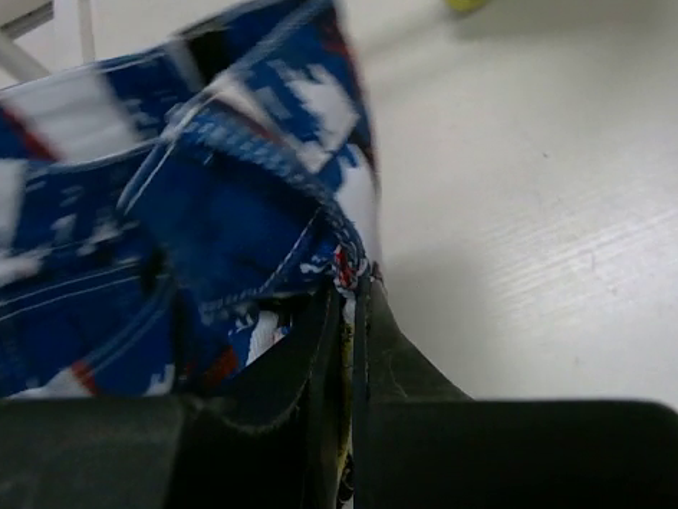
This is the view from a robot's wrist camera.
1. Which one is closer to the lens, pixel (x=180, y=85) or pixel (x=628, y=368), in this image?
Pixel (x=180, y=85) is in front.
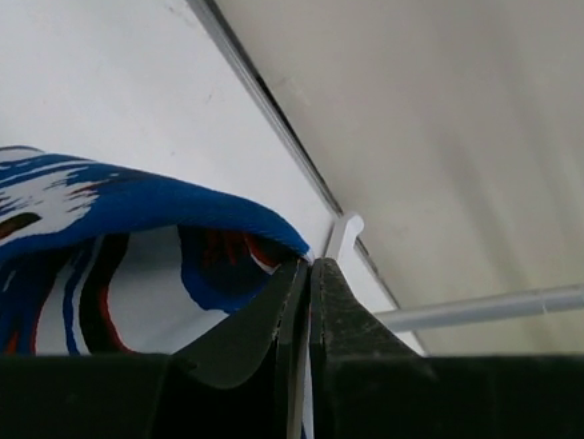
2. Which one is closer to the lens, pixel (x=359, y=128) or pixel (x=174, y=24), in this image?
Pixel (x=174, y=24) is in front.
